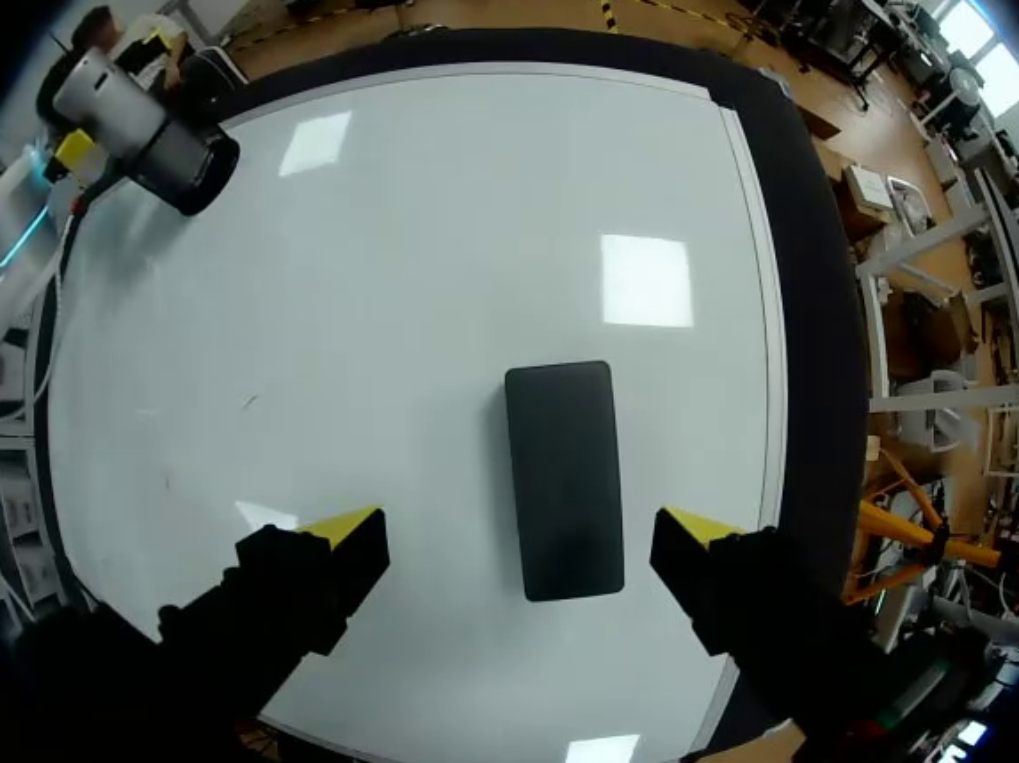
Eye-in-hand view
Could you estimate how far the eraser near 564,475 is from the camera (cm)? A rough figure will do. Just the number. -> 15
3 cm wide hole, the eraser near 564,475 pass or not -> Nope
